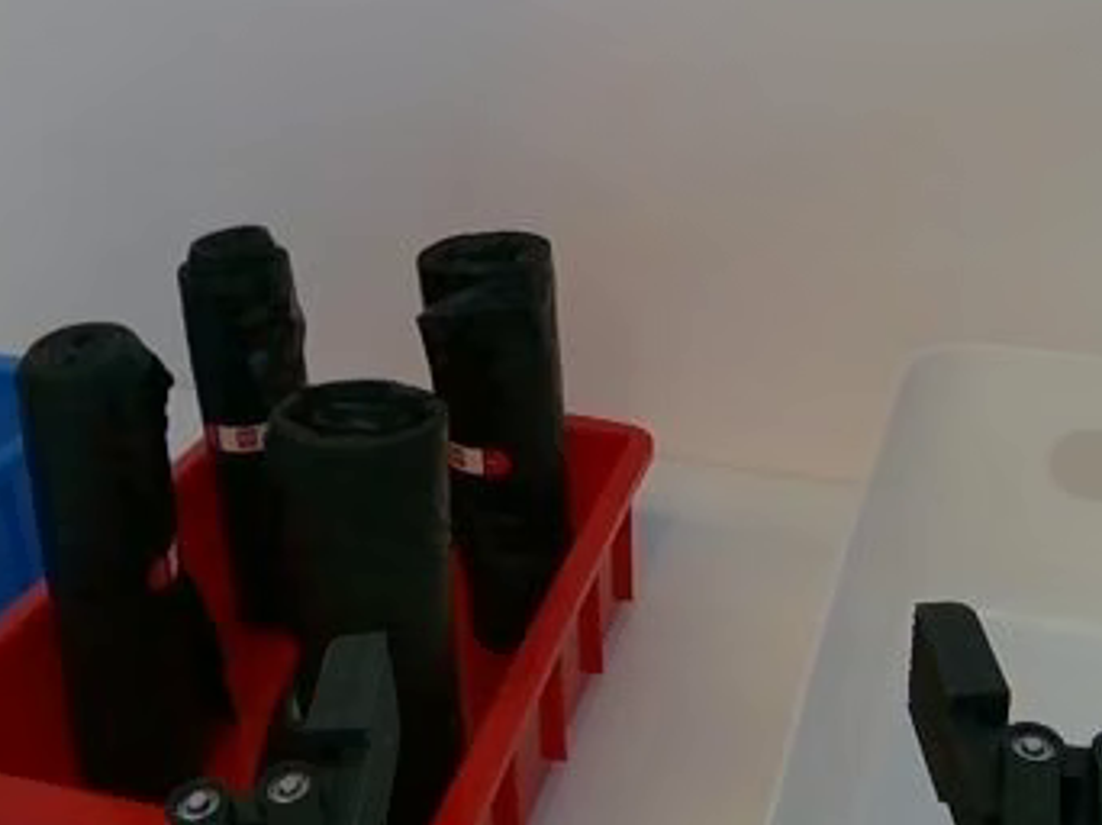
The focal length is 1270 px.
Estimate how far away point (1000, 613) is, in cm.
50.2
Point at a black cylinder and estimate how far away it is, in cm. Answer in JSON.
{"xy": [146, 688], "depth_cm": 40.0}
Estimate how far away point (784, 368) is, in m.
0.60
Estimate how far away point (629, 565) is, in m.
0.52
